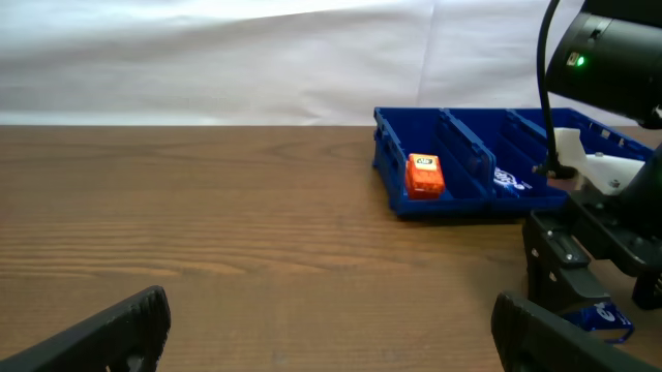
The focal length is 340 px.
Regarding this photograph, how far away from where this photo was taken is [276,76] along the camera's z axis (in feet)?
1.814

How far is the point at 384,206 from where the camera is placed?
1.354 feet

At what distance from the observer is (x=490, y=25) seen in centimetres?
52.6

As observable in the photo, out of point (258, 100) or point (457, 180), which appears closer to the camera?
point (457, 180)

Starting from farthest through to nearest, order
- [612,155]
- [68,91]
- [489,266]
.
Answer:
[68,91] → [612,155] → [489,266]

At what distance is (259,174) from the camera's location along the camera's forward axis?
0.466m

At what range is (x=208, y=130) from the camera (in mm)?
579

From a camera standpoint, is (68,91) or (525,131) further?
(68,91)

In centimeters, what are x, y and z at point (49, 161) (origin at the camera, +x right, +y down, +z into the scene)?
(-39.5, -3.6, 47.8)

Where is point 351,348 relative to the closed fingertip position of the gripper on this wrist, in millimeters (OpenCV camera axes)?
(21, 89, 160)

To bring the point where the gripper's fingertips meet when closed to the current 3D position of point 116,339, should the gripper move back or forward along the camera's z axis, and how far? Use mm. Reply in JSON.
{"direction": "back", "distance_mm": 18}

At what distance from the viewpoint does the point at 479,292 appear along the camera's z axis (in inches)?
11.98

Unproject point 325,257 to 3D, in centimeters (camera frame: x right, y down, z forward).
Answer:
(0.2, 7.1, 33.6)

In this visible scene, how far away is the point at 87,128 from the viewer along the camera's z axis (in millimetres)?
571

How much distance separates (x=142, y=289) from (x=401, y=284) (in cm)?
23.4

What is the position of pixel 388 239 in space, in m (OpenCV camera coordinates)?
(0.070, 0.056, 0.363)

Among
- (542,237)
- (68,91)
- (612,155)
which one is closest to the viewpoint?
(542,237)

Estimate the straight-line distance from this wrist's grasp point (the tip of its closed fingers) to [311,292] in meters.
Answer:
0.211

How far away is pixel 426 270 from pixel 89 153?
50.2cm

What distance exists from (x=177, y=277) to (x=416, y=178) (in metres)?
0.269

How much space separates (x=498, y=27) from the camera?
0.528m

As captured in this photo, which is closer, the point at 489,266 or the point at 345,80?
the point at 489,266

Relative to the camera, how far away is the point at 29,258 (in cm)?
32.3

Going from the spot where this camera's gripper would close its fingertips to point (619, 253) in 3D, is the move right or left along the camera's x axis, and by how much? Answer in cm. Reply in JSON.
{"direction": "right", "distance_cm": 17.6}

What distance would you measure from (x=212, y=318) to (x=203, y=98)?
1.336 feet

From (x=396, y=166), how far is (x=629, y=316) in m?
0.247

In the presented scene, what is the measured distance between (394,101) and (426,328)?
1.350 ft
